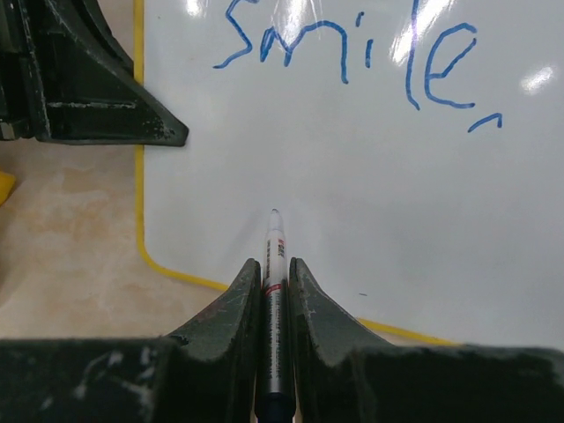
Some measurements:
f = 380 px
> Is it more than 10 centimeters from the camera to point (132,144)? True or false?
True.
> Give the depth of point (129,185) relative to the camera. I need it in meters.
0.358 meters.
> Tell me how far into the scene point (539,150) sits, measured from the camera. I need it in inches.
8.3 inches.
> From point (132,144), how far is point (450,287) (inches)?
9.2 inches.
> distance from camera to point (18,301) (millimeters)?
307 millimeters.
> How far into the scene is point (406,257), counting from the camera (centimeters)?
25.9 centimeters.
